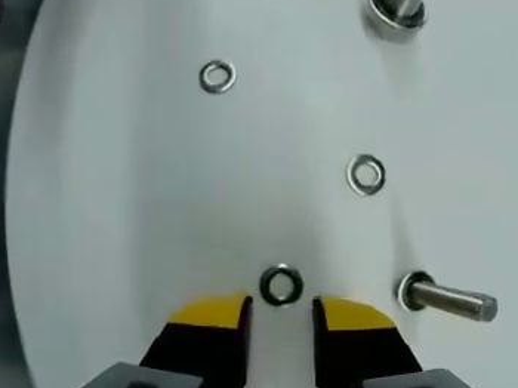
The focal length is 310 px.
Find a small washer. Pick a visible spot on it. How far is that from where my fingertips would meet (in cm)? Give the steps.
Where the fingertips would meet: at (278, 305), depth ≈ 12.5 cm
Small washer: at (278, 270), depth ≈ 13.0 cm
Ahead = object depth - fingertip depth = 13.0 - 12.5 = 0.5 cm
Right of the fingertips ≈ 0.0 cm
Down from the fingertips ≈ -1.5 cm
Total distance = √(ahead² + right² + down²) = √(0.5² + 0.0² + (-1.5)²) = 1.6 cm
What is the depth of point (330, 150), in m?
0.143
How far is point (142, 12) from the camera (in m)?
0.166
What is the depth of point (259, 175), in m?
0.140
